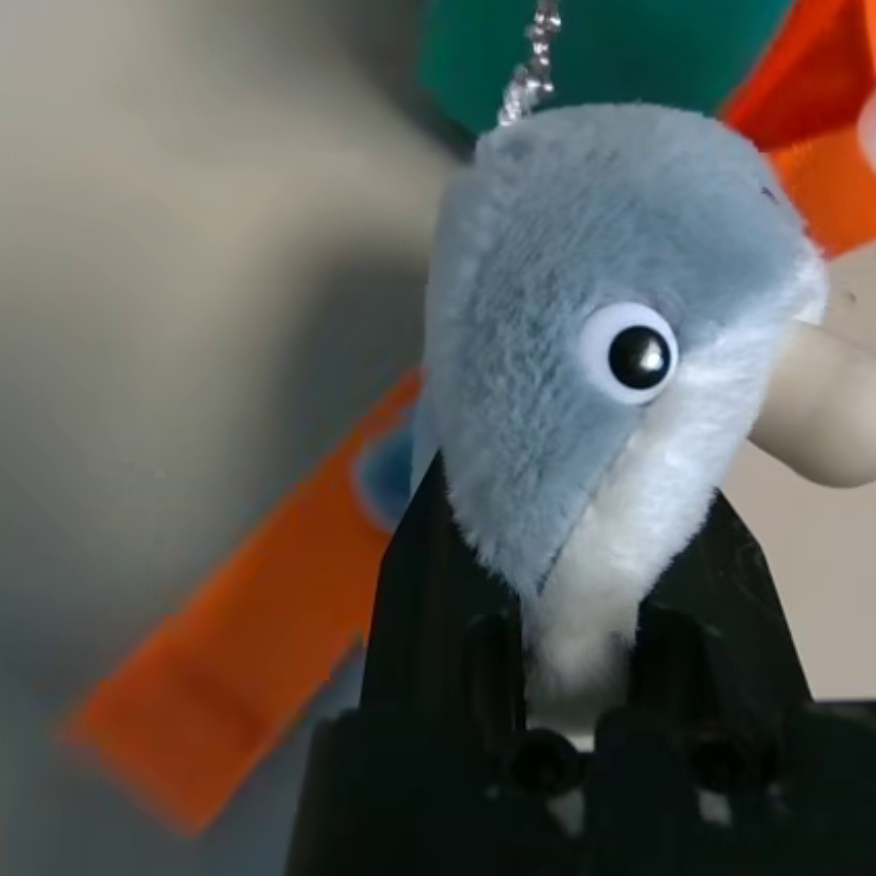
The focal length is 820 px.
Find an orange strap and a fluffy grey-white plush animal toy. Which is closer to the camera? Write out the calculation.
Orange strap: pixel (186, 718), depth ≈ 12.2 cm
Fluffy grey-white plush animal toy: pixel (629, 281), depth ≈ 7.9 cm
Comparison: 7.9 < 12.2
Closer: fluffy grey-white plush animal toy
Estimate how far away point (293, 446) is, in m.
0.145
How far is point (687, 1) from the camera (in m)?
0.130
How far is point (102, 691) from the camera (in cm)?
12.0
